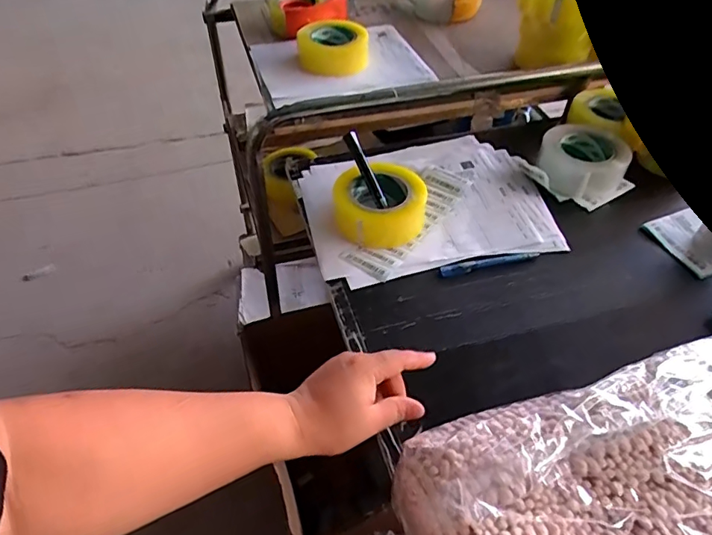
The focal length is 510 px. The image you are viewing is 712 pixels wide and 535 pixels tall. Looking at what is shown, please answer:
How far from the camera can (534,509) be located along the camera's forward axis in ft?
1.25

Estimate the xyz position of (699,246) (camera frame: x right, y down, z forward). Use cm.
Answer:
(44.9, -2.8, 66.8)

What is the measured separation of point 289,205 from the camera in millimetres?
1057

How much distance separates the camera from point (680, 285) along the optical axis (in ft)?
2.06

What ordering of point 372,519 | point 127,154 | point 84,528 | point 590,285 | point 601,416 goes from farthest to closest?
point 127,154
point 372,519
point 590,285
point 601,416
point 84,528

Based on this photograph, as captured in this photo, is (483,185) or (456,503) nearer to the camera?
(456,503)

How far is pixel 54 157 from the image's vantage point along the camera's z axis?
2.08 meters

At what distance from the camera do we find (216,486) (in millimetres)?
400

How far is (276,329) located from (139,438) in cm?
65.5

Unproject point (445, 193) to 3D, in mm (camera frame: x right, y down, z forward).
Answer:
(129, -106, 736)

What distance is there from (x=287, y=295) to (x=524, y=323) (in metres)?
0.88

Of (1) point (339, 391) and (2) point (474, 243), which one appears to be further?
(2) point (474, 243)

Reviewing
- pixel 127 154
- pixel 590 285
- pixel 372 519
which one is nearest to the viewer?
pixel 590 285

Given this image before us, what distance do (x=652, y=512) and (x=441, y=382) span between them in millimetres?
205

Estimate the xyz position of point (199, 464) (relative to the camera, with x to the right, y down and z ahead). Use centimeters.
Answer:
(-11.5, 14.4, 37.5)

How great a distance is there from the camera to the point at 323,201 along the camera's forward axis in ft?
2.40

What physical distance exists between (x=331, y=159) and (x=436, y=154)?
16.6 cm

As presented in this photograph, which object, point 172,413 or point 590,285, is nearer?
point 172,413

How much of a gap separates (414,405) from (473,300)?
0.19 m

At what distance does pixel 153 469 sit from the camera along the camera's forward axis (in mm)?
356

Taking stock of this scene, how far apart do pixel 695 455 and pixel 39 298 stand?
189.8 cm

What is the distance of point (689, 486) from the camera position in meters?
0.39

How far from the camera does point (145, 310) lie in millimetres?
1782
